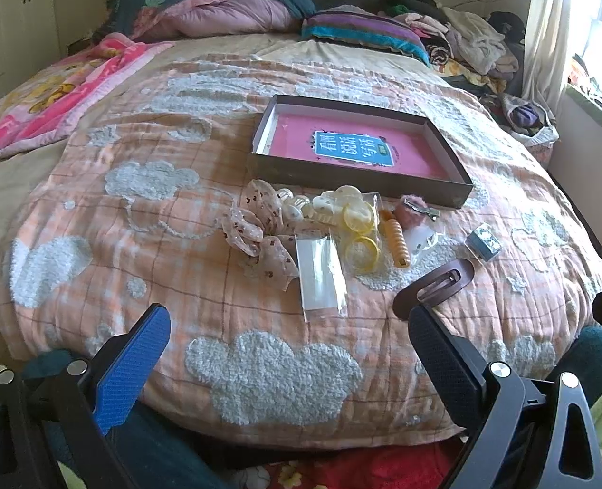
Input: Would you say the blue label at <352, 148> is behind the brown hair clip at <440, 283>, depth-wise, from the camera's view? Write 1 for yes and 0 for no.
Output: 1
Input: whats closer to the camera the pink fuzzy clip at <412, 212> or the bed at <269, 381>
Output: The bed
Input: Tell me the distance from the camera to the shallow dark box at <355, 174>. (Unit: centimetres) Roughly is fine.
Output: 34 cm
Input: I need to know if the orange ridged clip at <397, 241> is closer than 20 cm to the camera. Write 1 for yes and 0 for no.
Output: 0
